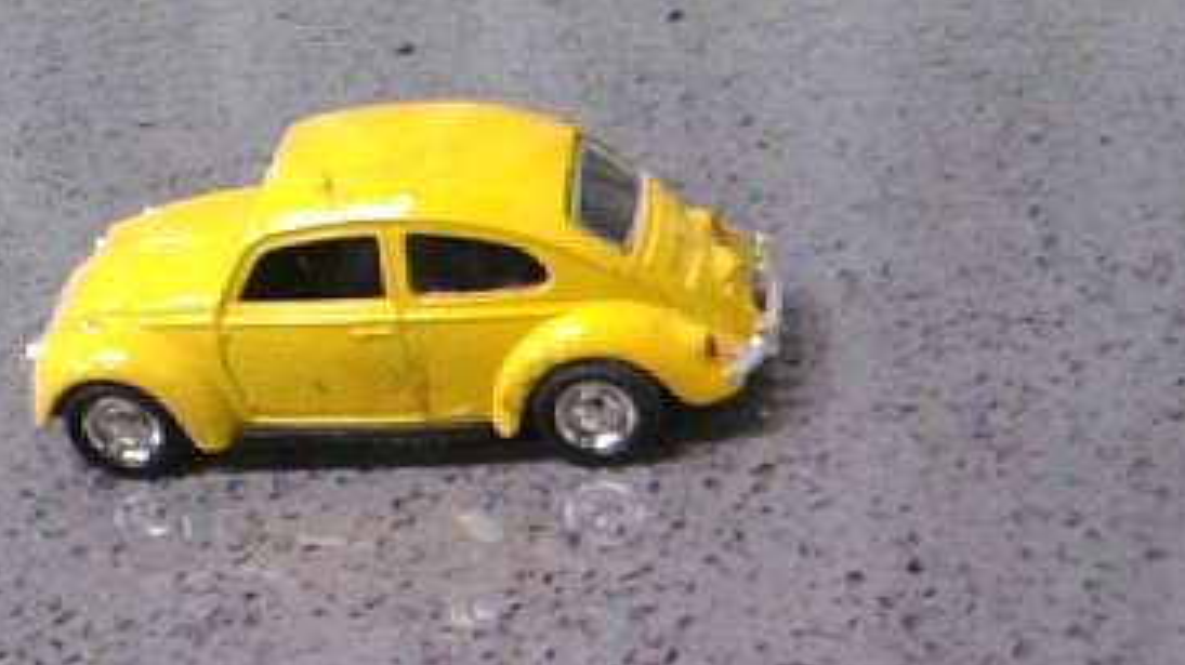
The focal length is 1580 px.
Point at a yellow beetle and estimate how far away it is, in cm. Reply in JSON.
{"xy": [433, 264], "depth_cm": 21.4}
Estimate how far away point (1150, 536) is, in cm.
19.7
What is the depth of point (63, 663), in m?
0.204
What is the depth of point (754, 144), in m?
0.293
